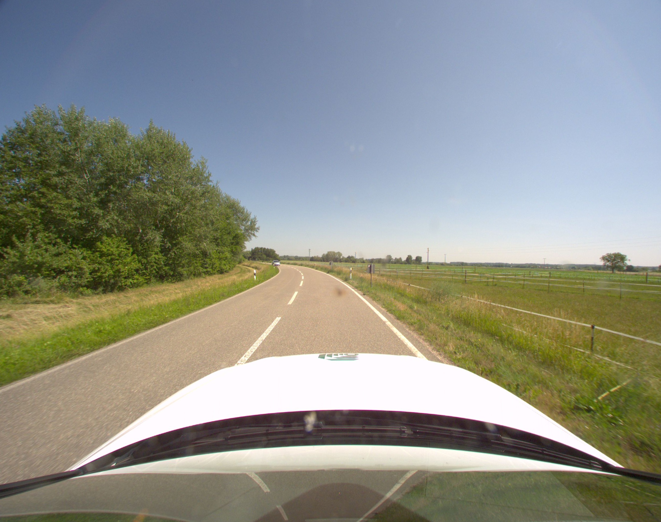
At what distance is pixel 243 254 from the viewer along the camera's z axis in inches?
2079

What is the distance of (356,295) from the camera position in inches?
426

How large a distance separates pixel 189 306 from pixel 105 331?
3202 millimetres

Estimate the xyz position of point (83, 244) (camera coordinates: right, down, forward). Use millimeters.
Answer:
(-15572, -950, 15326)

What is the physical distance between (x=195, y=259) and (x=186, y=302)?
21391 millimetres

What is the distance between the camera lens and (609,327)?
996 cm

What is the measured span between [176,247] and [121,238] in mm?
5412

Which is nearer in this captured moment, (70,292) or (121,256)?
(70,292)

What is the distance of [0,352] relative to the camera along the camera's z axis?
14.9 ft

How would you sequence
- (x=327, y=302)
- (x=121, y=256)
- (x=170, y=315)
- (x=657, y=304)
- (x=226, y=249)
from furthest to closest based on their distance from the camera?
(x=226, y=249) → (x=657, y=304) → (x=121, y=256) → (x=327, y=302) → (x=170, y=315)

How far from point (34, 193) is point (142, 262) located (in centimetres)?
678

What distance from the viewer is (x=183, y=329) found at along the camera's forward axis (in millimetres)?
5818

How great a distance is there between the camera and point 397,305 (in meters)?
8.21

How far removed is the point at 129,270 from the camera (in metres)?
17.5

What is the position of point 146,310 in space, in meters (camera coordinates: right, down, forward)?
(-6.24, 1.67, 8.19)

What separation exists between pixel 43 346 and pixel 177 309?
3590 mm

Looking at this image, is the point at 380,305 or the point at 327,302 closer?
the point at 380,305

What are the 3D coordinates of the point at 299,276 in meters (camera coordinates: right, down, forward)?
(-3.56, 1.68, 24.96)

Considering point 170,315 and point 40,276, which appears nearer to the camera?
point 170,315

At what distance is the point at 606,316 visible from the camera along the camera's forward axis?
42.9 feet

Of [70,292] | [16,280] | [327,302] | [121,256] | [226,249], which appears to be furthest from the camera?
[226,249]

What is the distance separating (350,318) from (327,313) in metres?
0.90

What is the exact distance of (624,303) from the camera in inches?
746
